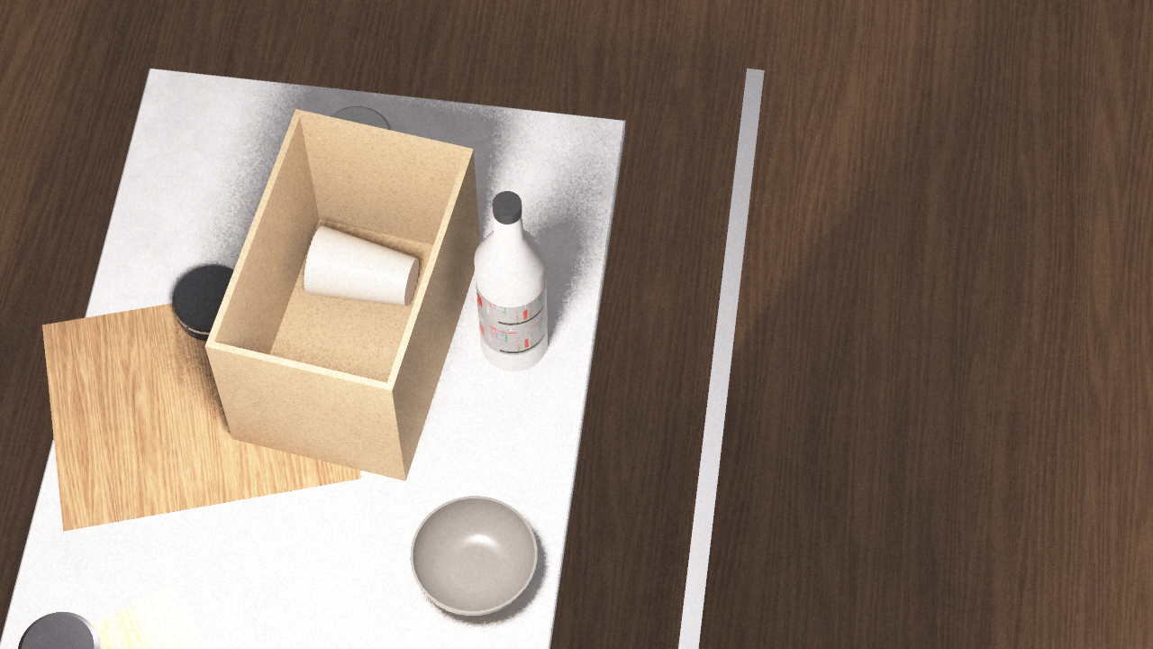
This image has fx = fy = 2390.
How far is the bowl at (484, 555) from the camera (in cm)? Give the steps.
Physical span ≈ 13.5 cm
Edges: (410, 555), (537, 555)
Span in pixels = 537 − 410 = 127 px
Distance = focal length × physical span ÷ span in pixels = 2390 × 13.5 ÷ 127 = 254.1 cm
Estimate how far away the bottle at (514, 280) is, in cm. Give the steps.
Physical span ≈ 7.3 cm
Edges: (475, 282), (545, 280)
Span in pixels = √((545 − 475)² + (282 − 280)²) = 70 px
Distance = focal length × physical span ÷ span in pixels = 2390 × 7.3 ÷ 70 = 249.2 cm
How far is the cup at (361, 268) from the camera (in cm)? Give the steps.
Physical span ≈ 6.5 cm
Edges: (354, 298), (368, 242)
Span in pixels = √((368 − 354)² + (298 − 242)²) = 58 px
Distance = focal length × physical span ÷ span in pixels = 2390 × 6.5 ÷ 58 = 267.8 cm
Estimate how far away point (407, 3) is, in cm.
379.1
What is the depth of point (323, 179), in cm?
269.2
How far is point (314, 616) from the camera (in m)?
2.547
